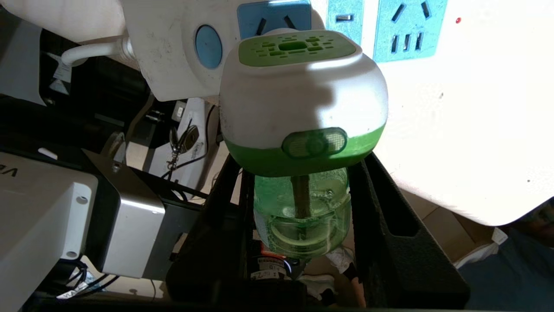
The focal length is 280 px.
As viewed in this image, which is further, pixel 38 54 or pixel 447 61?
pixel 38 54

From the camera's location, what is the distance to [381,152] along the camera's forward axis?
9.37 inches

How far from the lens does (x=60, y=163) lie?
1.051ft

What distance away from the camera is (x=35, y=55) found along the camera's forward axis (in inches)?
26.13

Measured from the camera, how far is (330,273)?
5.517 feet

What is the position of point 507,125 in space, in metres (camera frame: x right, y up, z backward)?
(0.189, 0.024, -0.227)

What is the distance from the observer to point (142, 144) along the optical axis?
860mm

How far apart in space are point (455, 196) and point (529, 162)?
0.225 ft

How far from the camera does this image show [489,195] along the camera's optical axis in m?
0.28

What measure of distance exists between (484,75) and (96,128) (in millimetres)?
475

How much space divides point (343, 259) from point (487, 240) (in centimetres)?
66.0

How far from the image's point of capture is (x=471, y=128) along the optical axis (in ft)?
0.74

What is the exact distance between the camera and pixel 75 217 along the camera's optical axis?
13.20 inches

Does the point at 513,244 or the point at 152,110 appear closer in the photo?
the point at 152,110

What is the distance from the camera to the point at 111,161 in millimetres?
359

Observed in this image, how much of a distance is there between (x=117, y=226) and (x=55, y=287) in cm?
16.3

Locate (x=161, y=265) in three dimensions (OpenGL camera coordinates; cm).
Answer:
(-15.9, -15.4, -38.7)

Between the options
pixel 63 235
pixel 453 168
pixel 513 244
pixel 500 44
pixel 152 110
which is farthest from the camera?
pixel 513 244

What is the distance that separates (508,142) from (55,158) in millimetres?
458

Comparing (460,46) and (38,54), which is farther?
(38,54)

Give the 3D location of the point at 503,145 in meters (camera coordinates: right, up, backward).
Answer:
(0.197, 0.008, -0.241)

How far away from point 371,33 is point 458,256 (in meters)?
1.37

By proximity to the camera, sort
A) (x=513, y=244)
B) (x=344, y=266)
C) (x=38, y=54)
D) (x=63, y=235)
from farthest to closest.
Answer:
(x=344, y=266) > (x=513, y=244) > (x=38, y=54) > (x=63, y=235)
